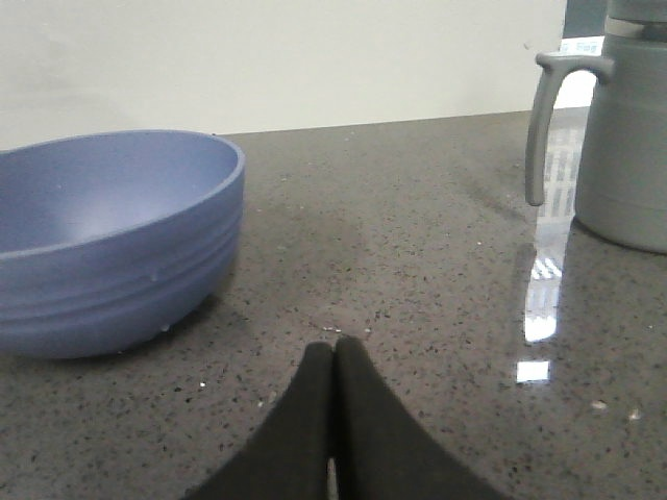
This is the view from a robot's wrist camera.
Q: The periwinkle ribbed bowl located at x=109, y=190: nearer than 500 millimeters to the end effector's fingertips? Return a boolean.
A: true
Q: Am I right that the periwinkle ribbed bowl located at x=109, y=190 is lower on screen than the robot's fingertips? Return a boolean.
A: false
